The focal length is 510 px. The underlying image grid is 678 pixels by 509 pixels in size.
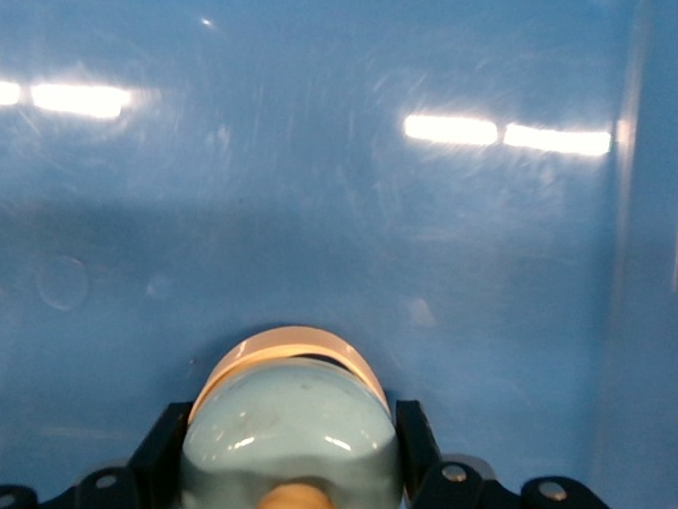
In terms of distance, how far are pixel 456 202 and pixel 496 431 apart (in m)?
0.076

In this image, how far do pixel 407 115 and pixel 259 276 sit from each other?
0.219ft

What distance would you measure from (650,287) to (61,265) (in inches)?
7.03

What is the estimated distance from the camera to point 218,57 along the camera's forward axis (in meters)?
0.149

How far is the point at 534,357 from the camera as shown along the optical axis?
0.544ft

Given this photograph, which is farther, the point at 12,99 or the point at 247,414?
the point at 12,99

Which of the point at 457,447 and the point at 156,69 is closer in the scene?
the point at 156,69

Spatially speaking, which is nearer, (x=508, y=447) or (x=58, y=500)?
(x=58, y=500)

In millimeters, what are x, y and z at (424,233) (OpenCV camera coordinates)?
(26, -7, 159)

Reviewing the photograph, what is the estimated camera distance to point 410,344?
0.164 metres

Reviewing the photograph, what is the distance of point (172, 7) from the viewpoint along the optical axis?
0.481 feet

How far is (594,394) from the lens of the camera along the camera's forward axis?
16.7cm

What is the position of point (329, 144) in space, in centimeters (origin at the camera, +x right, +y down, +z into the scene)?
(-0.3, -3.3, 15.4)

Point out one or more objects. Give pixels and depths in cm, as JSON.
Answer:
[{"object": "pale blue bell", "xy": [291, 447], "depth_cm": 12.1}, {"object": "tray floor", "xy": [299, 155], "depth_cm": 15.4}]

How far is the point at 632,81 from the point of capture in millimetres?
155

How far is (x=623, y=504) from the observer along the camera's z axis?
6.42 inches

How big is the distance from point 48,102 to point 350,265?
0.103m

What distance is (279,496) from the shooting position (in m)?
0.115
